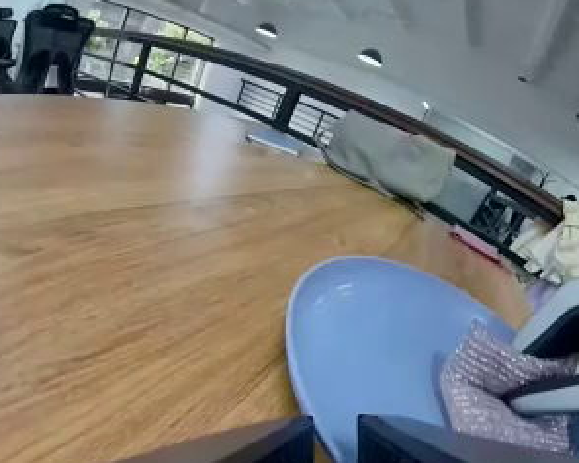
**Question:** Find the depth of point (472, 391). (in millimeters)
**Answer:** 145 millimeters from the camera.

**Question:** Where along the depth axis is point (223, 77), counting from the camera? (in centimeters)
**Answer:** 632.7 centimeters, roughly.

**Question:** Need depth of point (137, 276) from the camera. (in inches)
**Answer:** 7.3 inches.

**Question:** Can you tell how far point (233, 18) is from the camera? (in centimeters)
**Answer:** Around 566.2 centimeters.

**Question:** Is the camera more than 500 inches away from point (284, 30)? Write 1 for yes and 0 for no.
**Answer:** 0

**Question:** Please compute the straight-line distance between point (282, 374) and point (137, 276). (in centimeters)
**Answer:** The distance is about 11.3 centimeters.

